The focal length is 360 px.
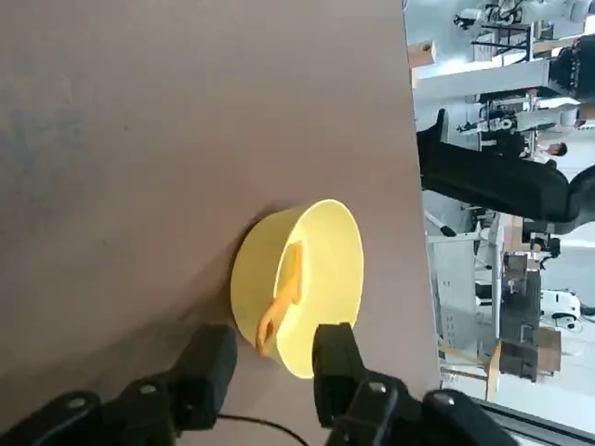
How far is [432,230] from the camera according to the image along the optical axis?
2.511 meters

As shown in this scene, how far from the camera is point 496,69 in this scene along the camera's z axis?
1.752m

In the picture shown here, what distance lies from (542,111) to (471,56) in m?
3.269

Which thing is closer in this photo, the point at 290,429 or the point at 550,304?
the point at 290,429

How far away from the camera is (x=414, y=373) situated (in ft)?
2.051

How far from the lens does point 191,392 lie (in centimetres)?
10.6

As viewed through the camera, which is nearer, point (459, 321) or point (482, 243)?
point (482, 243)

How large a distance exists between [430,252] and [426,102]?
3.370 ft

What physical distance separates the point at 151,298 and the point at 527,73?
2.074 metres

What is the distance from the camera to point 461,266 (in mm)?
2493

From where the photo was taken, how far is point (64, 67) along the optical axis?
14.4 cm

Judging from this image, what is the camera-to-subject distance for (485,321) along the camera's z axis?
265.9cm

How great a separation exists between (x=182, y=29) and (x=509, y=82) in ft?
6.562

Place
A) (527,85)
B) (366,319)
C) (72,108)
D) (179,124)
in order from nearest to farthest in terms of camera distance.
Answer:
(72,108) → (179,124) → (366,319) → (527,85)

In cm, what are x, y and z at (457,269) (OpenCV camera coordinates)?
(111.0, 30.4, 252.7)

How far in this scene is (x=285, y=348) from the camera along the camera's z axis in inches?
9.99

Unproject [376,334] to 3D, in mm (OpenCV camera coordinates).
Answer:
(96, 137, 458)

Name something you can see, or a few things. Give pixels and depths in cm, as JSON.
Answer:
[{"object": "yellow bowl", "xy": [321, 279], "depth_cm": 29.5}, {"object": "orange spatula", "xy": [281, 302], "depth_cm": 19.7}]
